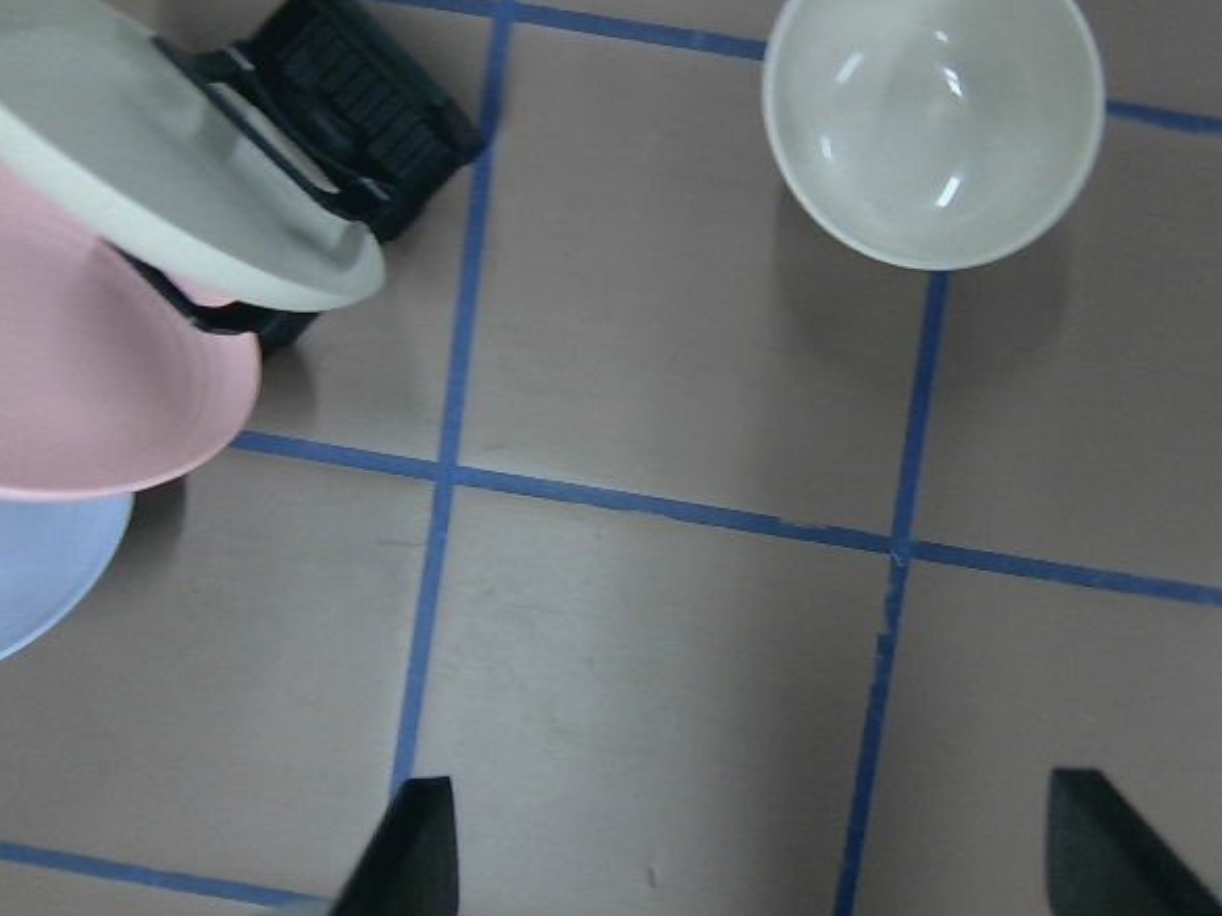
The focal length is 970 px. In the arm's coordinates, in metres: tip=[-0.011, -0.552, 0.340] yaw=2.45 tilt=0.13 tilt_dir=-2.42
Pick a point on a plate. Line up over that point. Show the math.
Plate: pixel (103, 125)
Where the gripper would land: (687, 565)
Error right in the image ≈ -0.221 m
Error up in the image ≈ 0.188 m
Image right, in the arm's axes = (cos(yaw), sin(yaw)) = (cos(2.45), sin(2.45)) = (-0.770, 0.638)
Image up, in the arm's axes = (-sin(yaw), cos(yaw)) = (-0.638, -0.770)
Move = error right × image right + error up × image up = -0.221 × (-0.770, 0.638) + 0.188 × (-0.638, -0.770) = (0.050, -0.286) m
Target = tip + move = (-0.011, -0.552) + (0.050, -0.286) = (0.039, -0.838) m
Length of the move = √(0.050² + (-0.286)²) = 0.290 m
Lined up to begin with (within 0.02 m)? 0.290 ≥ 0.02, so no
